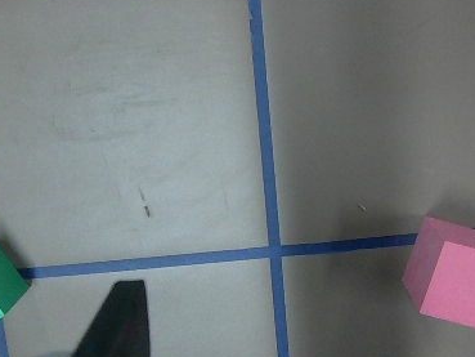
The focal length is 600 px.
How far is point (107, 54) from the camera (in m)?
0.474
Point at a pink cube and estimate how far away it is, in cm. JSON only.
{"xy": [461, 268], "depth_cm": 44.6}
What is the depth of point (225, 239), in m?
0.499
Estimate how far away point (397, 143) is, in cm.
48.6
